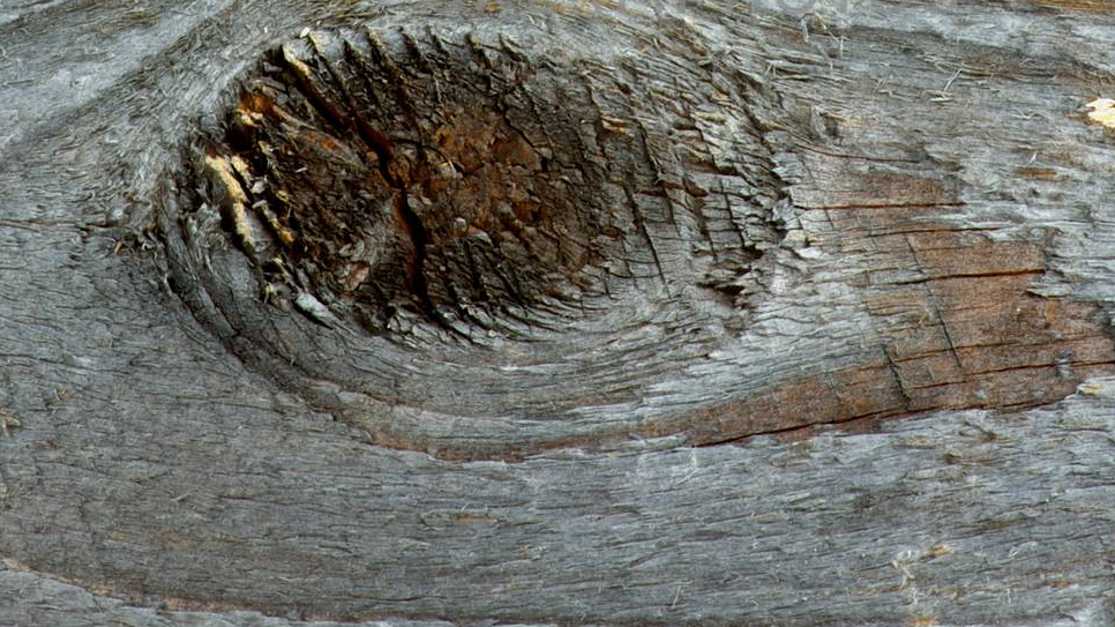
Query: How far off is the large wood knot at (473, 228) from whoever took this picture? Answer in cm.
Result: It's about 19.4 centimeters away.
